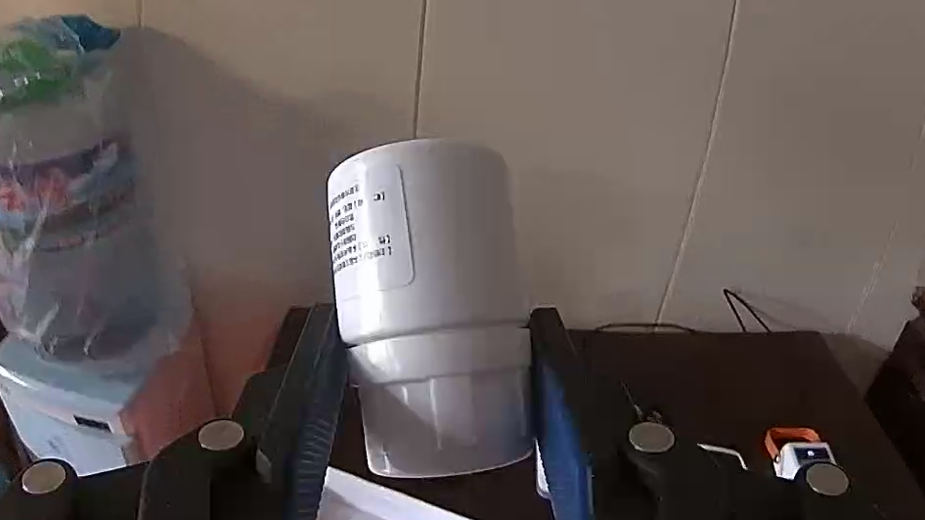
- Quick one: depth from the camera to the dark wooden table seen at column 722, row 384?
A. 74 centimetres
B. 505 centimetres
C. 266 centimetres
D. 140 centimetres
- A
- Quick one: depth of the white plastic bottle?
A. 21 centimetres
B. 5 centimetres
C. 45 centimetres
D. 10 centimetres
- D
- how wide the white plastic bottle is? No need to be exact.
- 3 centimetres
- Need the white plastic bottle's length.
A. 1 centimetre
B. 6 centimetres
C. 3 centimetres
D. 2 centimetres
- B
